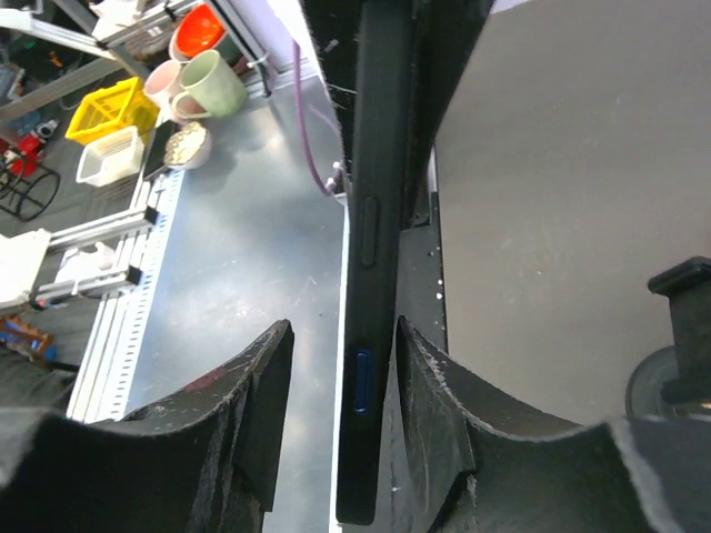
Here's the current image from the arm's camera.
<question>Is the spot at pixel [208, 369] at a shallower depth than the spot at pixel [171, 141]? Reply YES or NO.</question>
<answer>YES</answer>
<question>How far is the spot at pixel [171, 141] to the spot at pixel [374, 201]? No need to be exact.</question>
<answer>0.80 m</answer>
<question>Which one is closer to the lens, the spot at pixel [374, 201] or the spot at pixel [627, 222], in this image?</question>
<answer>the spot at pixel [374, 201]</answer>
<question>Estimate the distance between the camera and the spot at pixel [57, 334]. No need to be exact.</question>
<answer>1.98 m</answer>
<question>What's the camera's distance to the spot at pixel [76, 51]? No need to be exact.</question>
<answer>2.78 m</answer>
<question>How far apart are the spot at pixel [99, 136] and the spot at pixel [627, 222] in real space, point to point? No need to be exact.</question>
<answer>2.81 m</answer>
